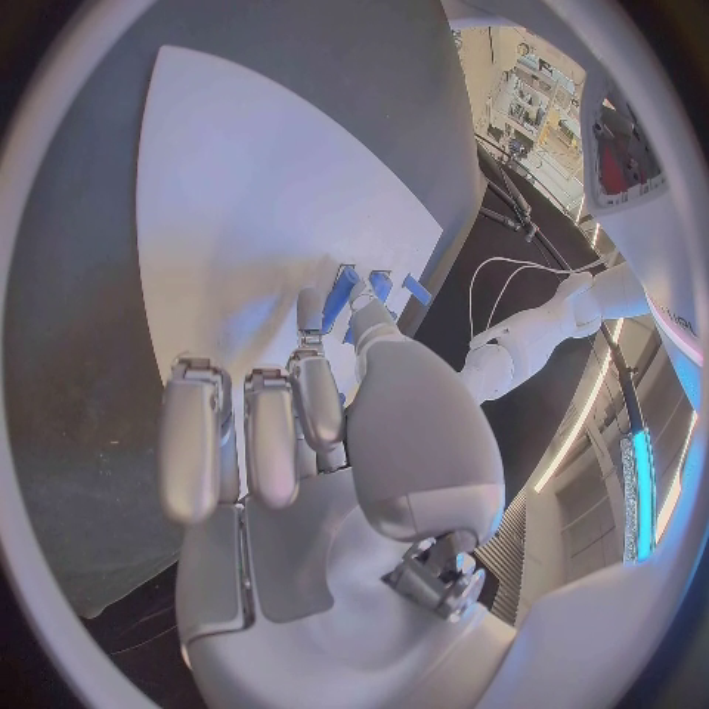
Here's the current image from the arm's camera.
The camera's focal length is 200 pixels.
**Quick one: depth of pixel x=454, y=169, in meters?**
Roughly 0.215 meters from the viewpoint.

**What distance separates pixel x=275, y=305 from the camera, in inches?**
4.8 inches, roughly.

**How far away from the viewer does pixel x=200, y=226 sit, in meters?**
Close to 0.063 meters.

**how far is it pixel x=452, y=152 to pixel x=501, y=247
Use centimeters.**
Close to 54.5 centimeters.

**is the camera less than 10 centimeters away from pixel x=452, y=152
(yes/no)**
no

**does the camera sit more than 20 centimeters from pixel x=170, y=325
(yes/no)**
no

